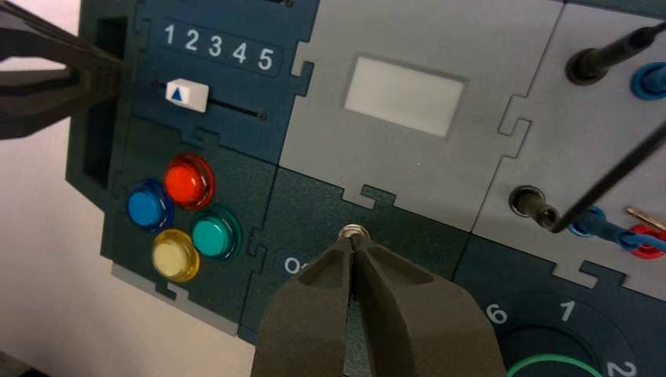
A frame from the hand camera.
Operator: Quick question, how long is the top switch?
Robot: It's about 2.0 cm long.
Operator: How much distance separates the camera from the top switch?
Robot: Estimated at 16.9 cm.
